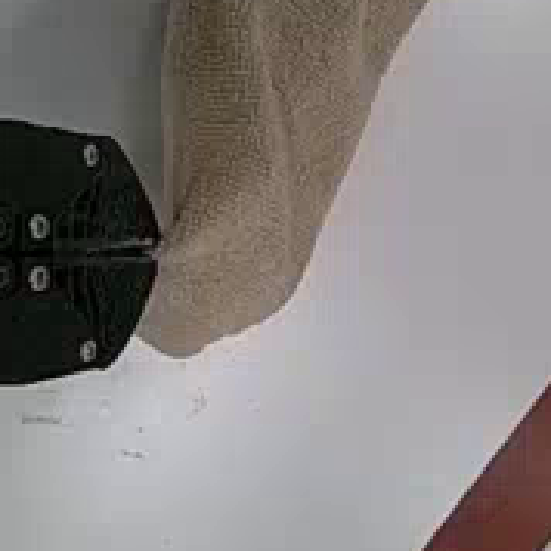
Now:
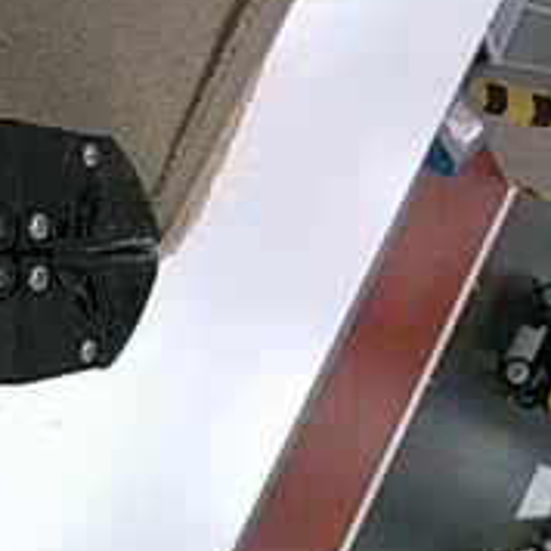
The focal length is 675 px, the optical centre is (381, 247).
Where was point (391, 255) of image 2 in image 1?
out of view
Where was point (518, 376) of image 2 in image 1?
out of view
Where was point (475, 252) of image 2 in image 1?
out of view
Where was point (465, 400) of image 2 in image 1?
out of view
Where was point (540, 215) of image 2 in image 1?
out of view
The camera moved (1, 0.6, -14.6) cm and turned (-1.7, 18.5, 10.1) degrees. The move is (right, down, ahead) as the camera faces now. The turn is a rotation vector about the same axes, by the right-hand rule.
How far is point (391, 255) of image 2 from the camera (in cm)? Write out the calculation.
In image 1: out of view, so can't triangulate
Depth ≈ 247.2 cm
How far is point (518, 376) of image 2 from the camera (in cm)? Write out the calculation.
In image 1: out of view, so can't triangulate
Depth ≈ 410.5 cm
